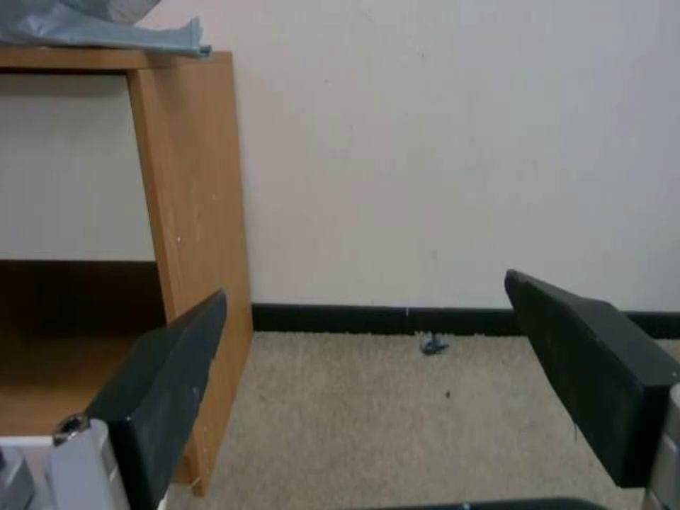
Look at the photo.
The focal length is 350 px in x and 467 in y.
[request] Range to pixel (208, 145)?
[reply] Around 53.3 centimetres.
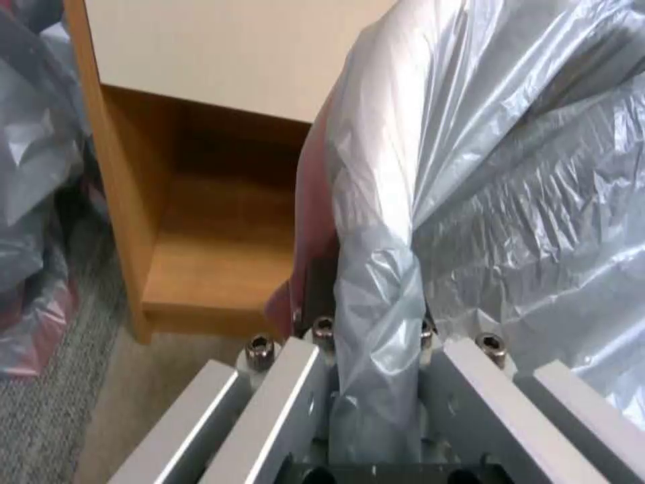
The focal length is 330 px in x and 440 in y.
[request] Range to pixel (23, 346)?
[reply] Around 39.2 centimetres.
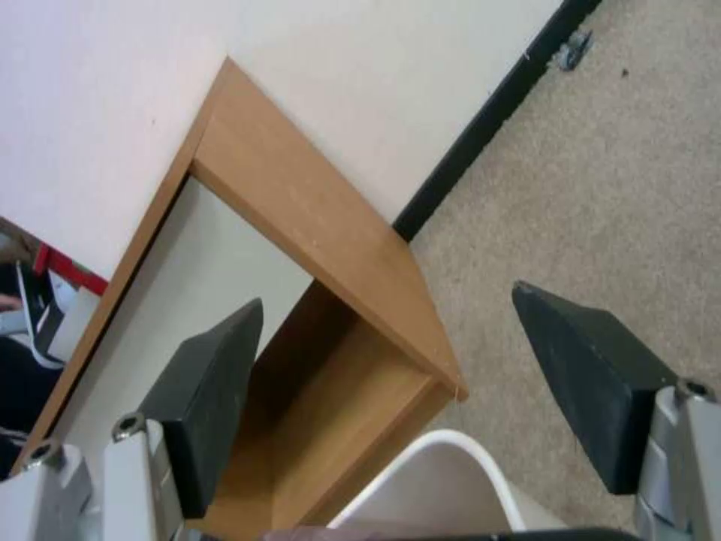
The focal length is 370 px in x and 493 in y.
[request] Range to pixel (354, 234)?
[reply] Around 58.7 centimetres.
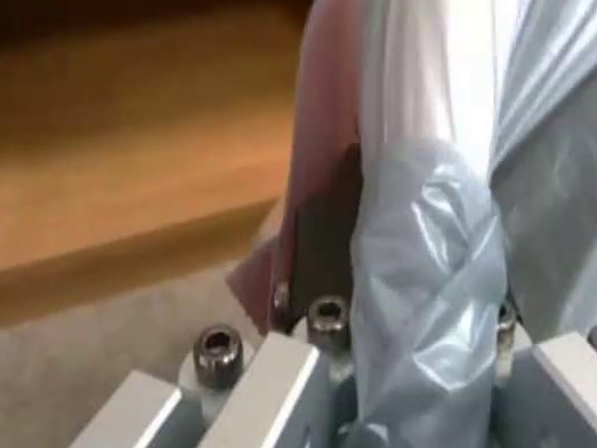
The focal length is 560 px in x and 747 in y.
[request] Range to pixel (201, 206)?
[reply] Around 44.7 centimetres.
